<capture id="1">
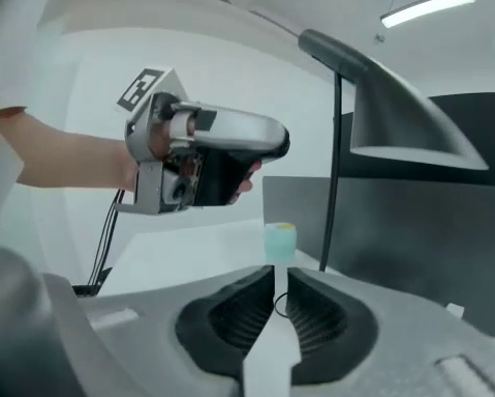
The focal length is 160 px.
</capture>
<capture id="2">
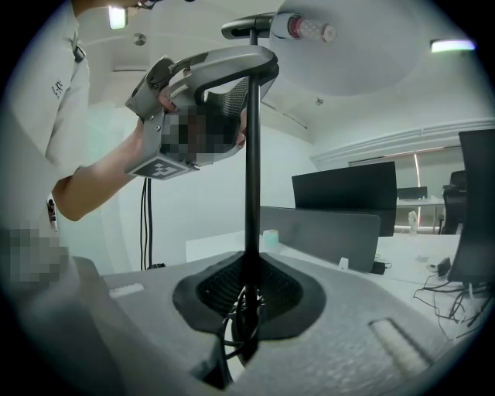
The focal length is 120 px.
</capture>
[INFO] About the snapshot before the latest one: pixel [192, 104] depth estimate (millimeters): 119
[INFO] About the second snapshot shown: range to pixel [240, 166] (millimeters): 1861
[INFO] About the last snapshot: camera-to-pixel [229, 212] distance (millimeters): 1727
